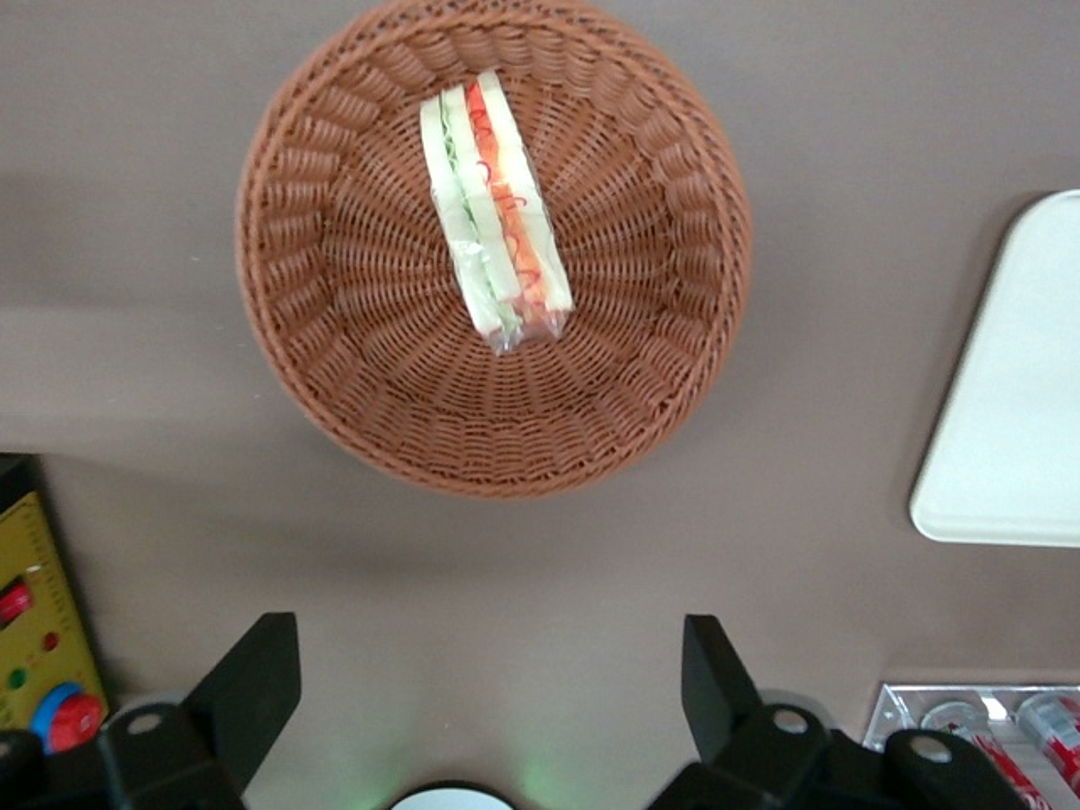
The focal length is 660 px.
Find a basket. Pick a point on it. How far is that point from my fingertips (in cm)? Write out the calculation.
Where the fingertips would meet: pixel (496, 623), depth ≈ 16.3 cm
Basket: pixel (338, 361), depth ≈ 42.9 cm
Forward = object depth - fingertip depth = 42.9 - 16.3 = 26.6 cm
Right of the fingertips ≈ -12.3 cm
Down from the fingertips ≈ -8.6 cm
Straight-line distance = sqrt(forward^2 + right^2 + down^2) = sqrt(26.6^2 + (-12.3)^2 + (-8.6)^2) = 30.5 cm
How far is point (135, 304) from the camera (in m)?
0.436
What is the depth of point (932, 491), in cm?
50.5
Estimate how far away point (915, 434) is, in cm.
48.8
